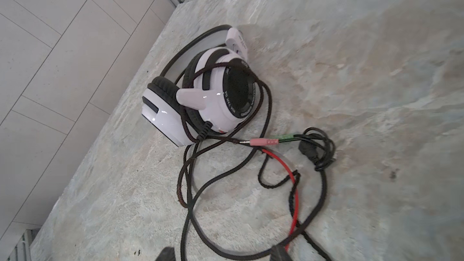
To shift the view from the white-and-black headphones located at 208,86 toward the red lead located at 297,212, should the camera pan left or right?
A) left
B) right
B) right
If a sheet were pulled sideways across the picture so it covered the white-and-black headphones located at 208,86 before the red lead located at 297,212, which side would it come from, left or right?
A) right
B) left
B) left
